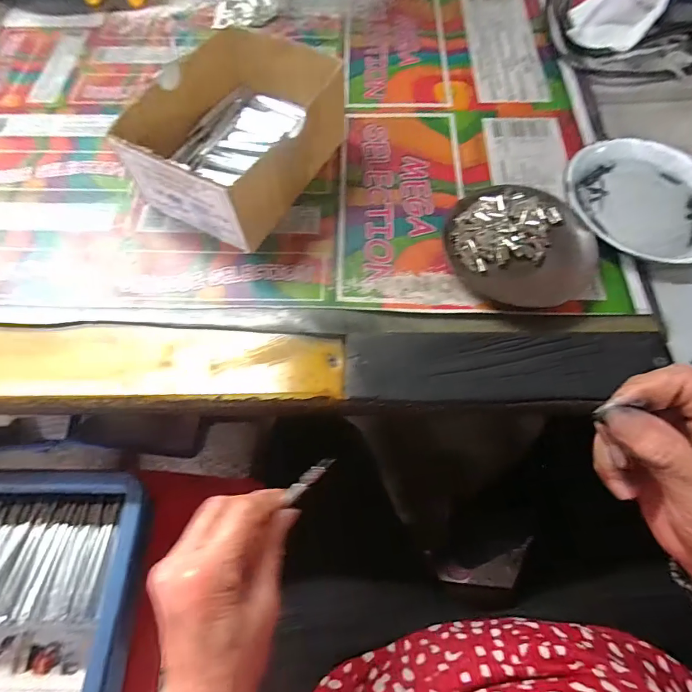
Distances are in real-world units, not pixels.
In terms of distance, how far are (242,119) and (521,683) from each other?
0.49m

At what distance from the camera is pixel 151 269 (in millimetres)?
327

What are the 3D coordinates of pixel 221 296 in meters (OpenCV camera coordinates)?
(-0.098, -0.039, 0.318)

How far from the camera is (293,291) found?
316mm

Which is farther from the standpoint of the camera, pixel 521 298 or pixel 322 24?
pixel 322 24

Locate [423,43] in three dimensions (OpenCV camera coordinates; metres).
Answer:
(0.086, -0.336, 0.452)

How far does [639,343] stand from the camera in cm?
28.8

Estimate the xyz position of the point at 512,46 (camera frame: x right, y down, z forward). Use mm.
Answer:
(182, -328, 446)

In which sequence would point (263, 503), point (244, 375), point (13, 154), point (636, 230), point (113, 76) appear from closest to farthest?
point (263, 503) → point (244, 375) → point (636, 230) → point (13, 154) → point (113, 76)

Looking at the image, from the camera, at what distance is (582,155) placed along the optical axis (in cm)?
36.1

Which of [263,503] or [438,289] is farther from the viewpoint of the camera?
[438,289]

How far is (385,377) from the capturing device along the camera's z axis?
0.940ft

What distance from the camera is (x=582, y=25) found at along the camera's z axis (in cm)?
45.5

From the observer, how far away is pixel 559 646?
0.28 metres

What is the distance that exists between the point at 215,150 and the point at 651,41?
1.637 ft

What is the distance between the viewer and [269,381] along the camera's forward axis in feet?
0.94

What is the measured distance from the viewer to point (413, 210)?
1.160 feet

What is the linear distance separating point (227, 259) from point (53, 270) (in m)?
0.14

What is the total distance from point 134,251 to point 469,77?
37.4 cm

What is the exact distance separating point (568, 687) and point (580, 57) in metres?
0.57

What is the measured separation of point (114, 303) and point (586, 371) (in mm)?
352

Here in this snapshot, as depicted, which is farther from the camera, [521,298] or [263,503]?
[521,298]

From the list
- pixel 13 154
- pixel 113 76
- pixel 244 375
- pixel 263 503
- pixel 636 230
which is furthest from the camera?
pixel 113 76
